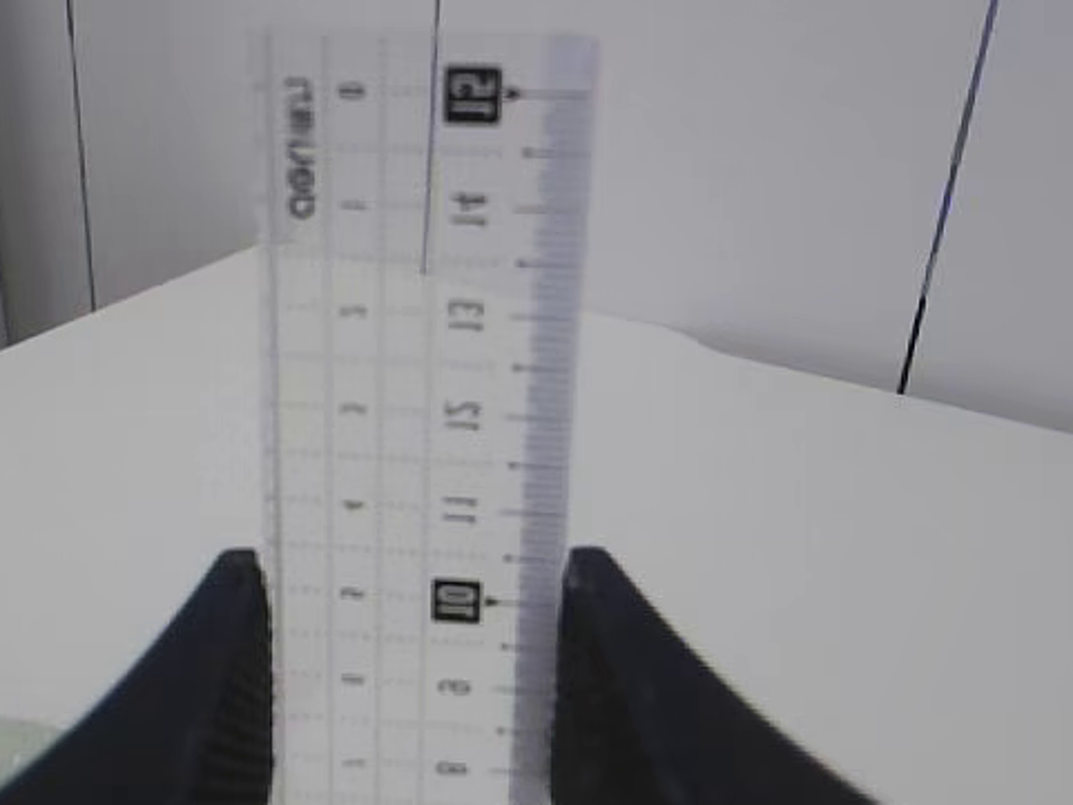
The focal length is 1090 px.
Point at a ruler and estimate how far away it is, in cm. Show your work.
Pixel: (424, 418)
Opposite edges: (266, 477), (567, 477)
Size in pixels = 567 - 266 = 301 px
Real size: about 3.1 cm
Distance = focal length * real size / size in pixels = 1090 * 3.1 / 301 = 11.2 cm
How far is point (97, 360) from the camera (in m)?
0.78
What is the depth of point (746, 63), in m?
0.77
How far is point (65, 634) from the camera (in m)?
0.50
